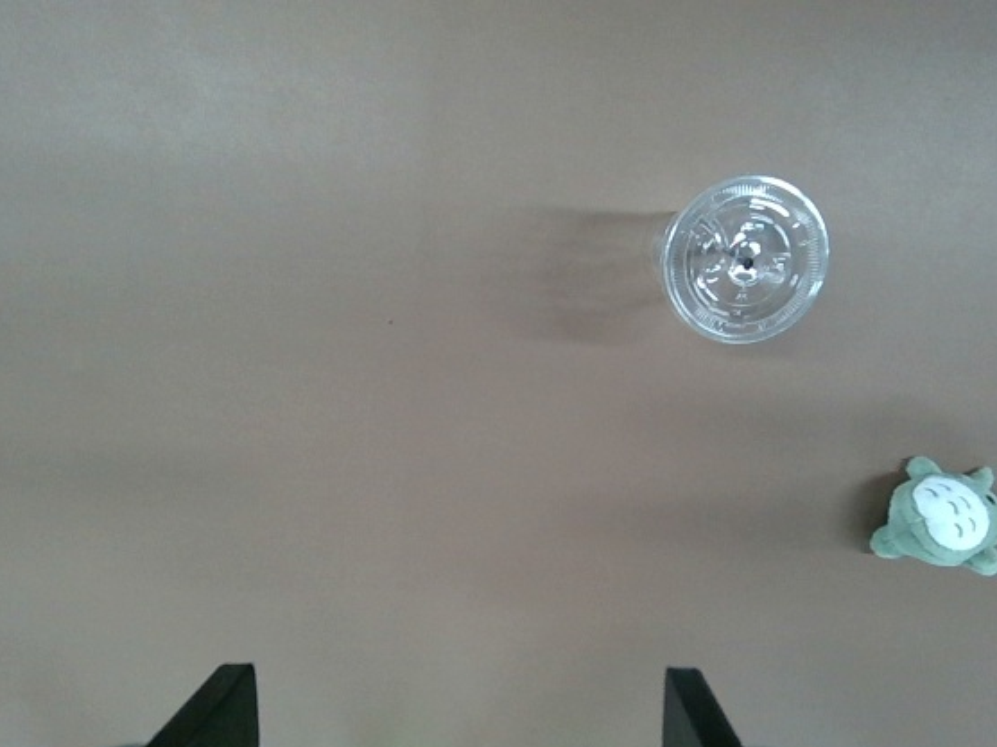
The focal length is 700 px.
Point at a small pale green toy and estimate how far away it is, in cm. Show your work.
Position in the image: (949, 520)
Opposite edges: (937, 565), (953, 473)
Size in the image = sqrt((953 - 937)^2 + (565 - 473)^2) = 93 px
Physical size ≈ 7.7 cm
Depth = focal length * physical size / size in the image = 700 * 7.7 / 93 = 58.0 cm
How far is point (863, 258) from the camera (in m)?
0.555
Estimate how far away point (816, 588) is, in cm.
64.3
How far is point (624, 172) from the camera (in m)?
0.534
